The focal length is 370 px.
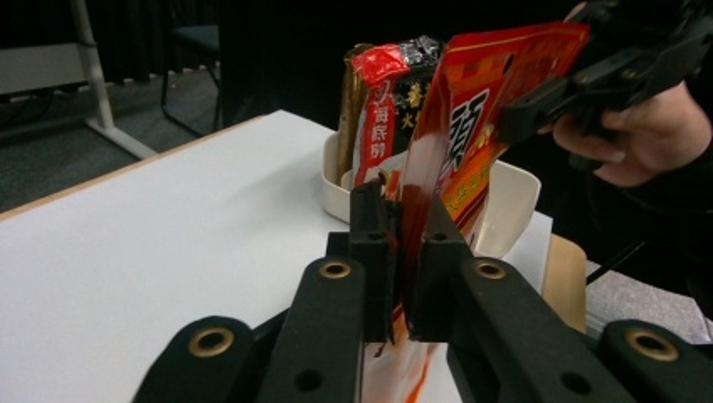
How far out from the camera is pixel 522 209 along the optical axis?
42.4 centimetres

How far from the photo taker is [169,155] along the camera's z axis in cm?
50.4

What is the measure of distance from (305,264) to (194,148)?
0.892 feet

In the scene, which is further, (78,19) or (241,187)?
(78,19)

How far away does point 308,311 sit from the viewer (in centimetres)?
6.0

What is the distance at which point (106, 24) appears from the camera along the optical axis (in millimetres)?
1924

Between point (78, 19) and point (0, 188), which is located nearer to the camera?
point (0, 188)

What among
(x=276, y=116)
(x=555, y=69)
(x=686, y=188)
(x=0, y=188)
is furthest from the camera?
(x=0, y=188)

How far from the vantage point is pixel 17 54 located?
1323 millimetres

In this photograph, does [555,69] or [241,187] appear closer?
[555,69]

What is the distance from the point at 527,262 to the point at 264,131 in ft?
1.447

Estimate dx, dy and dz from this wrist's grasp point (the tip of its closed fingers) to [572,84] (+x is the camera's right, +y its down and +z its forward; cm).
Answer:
(10.2, -6.8, 7.5)

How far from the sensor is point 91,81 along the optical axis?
152.7 centimetres

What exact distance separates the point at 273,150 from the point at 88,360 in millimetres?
364

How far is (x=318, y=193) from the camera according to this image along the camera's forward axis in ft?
1.613

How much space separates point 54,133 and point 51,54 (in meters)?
0.369

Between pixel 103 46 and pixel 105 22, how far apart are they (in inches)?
4.80

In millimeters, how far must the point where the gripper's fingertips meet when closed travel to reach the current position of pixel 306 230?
322

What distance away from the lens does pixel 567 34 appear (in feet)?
0.558

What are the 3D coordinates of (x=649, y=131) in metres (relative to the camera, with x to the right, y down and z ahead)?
(0.178, -0.043, 0.220)

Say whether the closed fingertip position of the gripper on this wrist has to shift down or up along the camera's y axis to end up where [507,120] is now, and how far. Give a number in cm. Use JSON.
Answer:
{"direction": "up", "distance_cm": 4.8}

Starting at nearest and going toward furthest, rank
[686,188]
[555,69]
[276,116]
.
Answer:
[555,69], [686,188], [276,116]

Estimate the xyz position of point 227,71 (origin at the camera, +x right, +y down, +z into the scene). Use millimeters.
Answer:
(-528, -536, 1492)

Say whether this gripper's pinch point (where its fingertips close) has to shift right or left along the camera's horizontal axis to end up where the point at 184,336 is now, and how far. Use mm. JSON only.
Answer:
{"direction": "left", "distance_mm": 35}

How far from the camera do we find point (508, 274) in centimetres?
7.0

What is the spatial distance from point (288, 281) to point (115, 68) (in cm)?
230.0

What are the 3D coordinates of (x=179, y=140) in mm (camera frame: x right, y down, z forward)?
(-855, -297, 1751)
